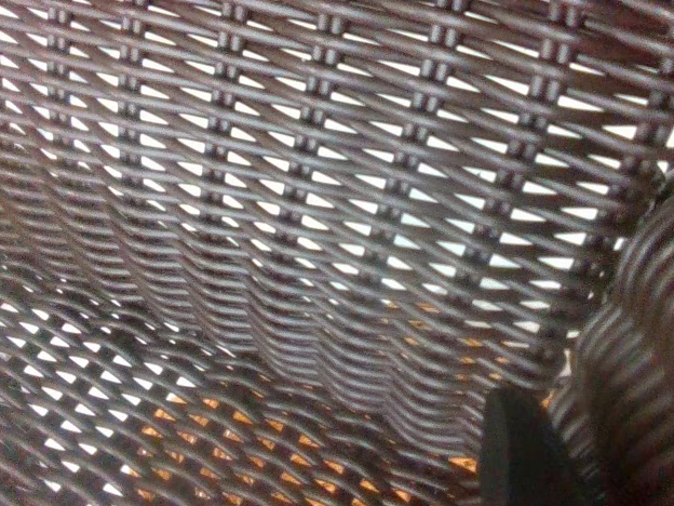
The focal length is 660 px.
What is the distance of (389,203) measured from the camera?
16.3cm

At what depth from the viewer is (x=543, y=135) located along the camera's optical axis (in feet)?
0.47

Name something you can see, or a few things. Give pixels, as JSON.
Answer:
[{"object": "black weave", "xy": [312, 208]}]

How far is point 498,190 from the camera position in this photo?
15.1cm

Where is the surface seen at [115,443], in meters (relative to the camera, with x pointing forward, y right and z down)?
(0.204, -0.069, 0.059)

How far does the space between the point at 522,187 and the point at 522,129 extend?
1.3 centimetres

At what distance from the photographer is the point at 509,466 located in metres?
0.10

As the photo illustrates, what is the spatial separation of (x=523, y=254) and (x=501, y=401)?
1.93 inches

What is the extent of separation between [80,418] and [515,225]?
0.482 ft

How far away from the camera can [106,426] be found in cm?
20.7

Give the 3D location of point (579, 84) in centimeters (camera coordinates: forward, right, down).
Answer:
(13.8, 5.0, -3.5)

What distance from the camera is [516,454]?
3.86 inches

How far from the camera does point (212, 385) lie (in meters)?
0.21

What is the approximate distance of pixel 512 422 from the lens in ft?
0.35
